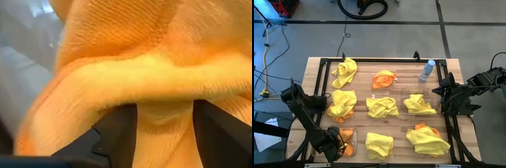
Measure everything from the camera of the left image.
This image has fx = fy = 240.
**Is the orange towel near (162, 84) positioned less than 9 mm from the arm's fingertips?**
No.

